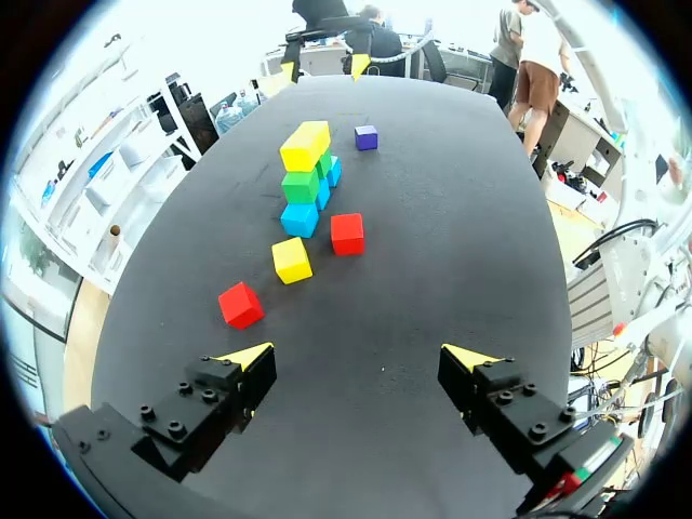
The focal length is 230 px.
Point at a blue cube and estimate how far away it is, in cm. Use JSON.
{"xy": [298, 218], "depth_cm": 22.9}
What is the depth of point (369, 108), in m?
0.42
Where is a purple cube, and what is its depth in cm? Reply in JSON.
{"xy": [366, 134], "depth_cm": 30.5}
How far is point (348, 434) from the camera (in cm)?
15.6
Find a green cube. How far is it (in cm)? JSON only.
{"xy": [301, 186], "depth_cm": 21.5}
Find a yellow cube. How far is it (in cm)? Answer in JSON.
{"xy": [292, 264], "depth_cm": 20.7}
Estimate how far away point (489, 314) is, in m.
0.20
